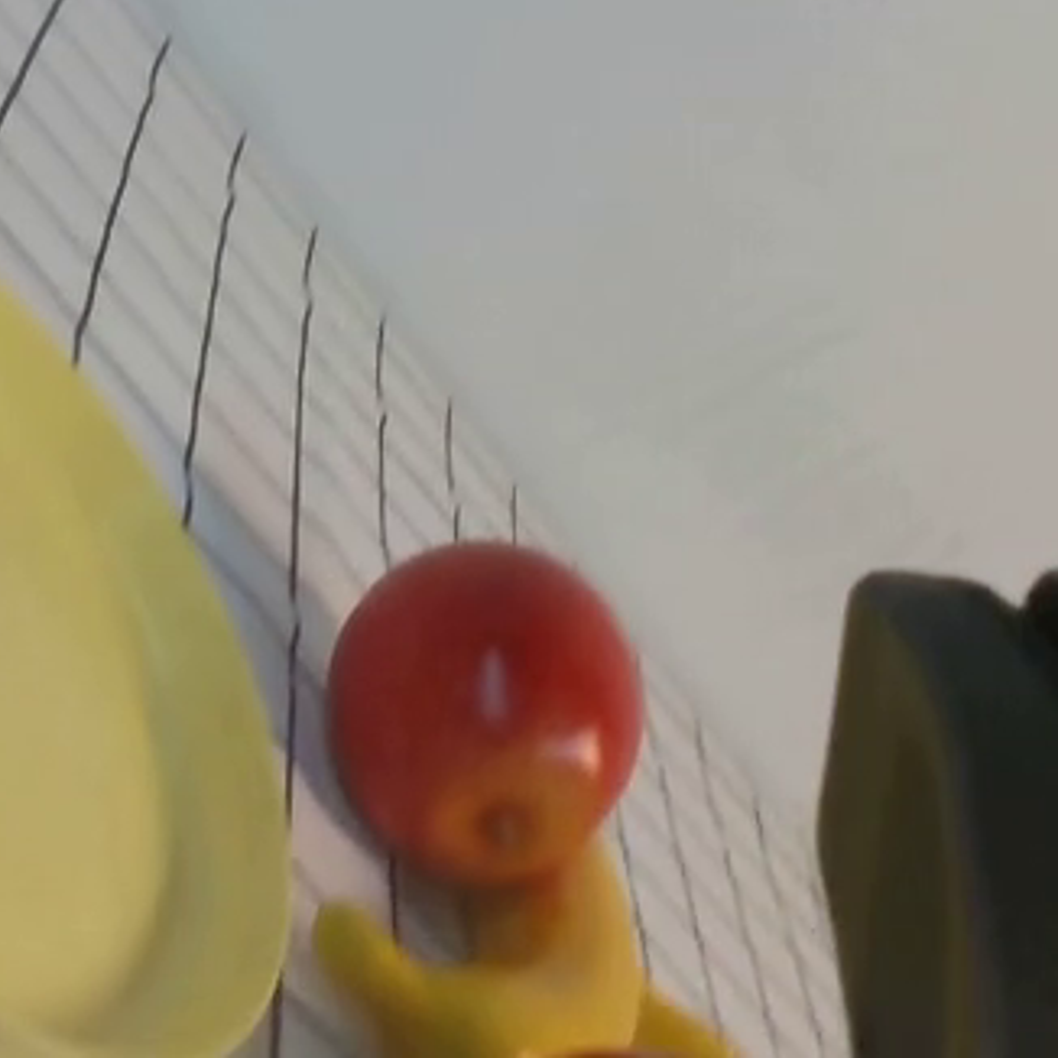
grip width for the red apple at (485, 676) - 7.7 cm.
